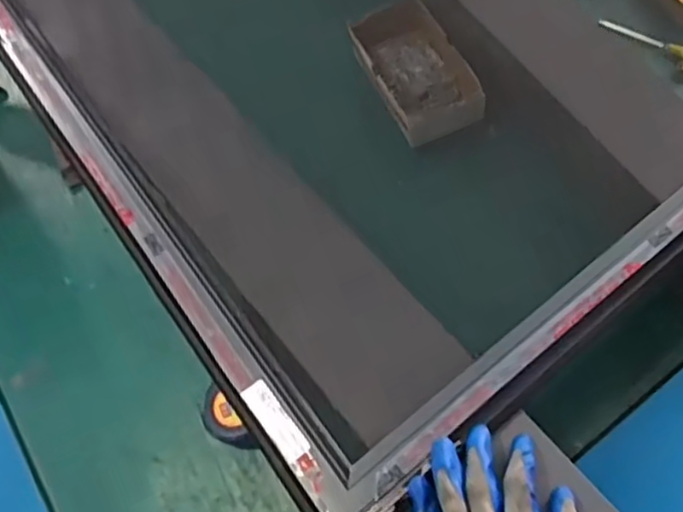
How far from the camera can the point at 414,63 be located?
84.5cm

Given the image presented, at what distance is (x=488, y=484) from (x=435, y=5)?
575mm

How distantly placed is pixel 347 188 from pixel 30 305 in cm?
35.8

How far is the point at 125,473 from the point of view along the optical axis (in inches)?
28.22

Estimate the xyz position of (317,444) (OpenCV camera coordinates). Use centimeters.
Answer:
(-1.1, 14.3, 53.7)

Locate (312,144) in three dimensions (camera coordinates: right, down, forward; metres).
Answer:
(-0.027, -0.140, 0.848)

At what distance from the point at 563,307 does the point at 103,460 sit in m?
0.472

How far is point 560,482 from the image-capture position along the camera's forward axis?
50.6 cm

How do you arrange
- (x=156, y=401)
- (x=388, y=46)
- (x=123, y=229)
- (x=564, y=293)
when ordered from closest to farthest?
1. (x=564, y=293)
2. (x=123, y=229)
3. (x=156, y=401)
4. (x=388, y=46)

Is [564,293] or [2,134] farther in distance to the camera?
[2,134]

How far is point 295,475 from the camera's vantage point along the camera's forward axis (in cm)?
53.9

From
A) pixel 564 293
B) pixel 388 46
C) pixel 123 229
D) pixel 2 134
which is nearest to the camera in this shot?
pixel 564 293

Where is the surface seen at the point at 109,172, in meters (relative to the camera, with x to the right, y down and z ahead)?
(-0.208, -0.082, 0.699)

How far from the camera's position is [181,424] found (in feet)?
2.405

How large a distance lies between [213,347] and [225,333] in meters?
0.015

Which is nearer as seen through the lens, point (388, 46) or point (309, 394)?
point (309, 394)

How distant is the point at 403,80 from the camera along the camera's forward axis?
0.817 metres

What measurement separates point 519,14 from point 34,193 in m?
0.610

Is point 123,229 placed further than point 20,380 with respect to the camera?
No

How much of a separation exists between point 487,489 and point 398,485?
0.226 ft

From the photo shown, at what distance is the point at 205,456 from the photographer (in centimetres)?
70.7

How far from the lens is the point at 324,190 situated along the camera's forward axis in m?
0.815

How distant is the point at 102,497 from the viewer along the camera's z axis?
70.8 cm
